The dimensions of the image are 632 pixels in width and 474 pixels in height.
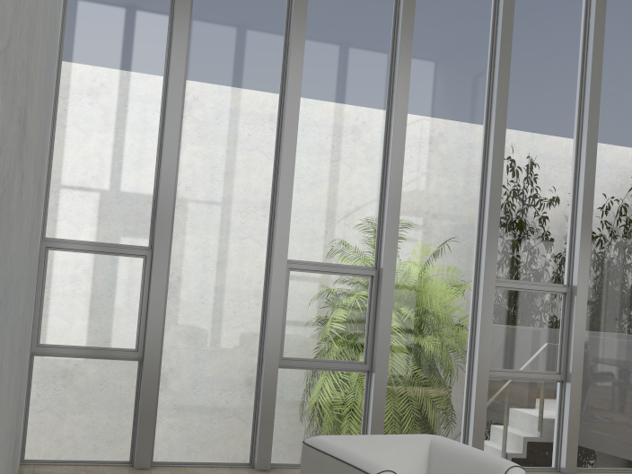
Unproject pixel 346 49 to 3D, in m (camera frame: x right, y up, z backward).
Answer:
(0.24, 1.52, -6.51)

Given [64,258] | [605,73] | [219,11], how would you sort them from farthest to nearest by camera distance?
[605,73]
[219,11]
[64,258]

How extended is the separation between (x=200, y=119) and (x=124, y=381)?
2.06 m

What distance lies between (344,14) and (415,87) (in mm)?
835

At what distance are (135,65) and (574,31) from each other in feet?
12.8

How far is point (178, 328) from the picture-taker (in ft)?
19.7

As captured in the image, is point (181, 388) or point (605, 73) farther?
point (605, 73)

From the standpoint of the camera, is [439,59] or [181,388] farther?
[439,59]

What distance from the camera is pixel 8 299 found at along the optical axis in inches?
105

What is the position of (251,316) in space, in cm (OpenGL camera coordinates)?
(-50, -62, -618)

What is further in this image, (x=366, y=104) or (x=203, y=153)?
(x=366, y=104)

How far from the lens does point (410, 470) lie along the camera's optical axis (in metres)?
3.87

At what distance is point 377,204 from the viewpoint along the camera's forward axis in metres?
6.54

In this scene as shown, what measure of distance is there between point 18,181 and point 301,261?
381cm

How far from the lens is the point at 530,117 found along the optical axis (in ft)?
23.0

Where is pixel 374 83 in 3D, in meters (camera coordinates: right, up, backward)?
(0.48, 1.26, -6.57)

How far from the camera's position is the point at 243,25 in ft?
20.5

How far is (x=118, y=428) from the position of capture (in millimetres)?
5838

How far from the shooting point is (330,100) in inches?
254

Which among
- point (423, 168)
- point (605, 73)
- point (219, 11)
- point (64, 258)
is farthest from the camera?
point (605, 73)

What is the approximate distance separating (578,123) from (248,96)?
3.01m

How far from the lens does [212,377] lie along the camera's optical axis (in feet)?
19.9

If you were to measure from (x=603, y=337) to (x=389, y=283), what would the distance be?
218 cm
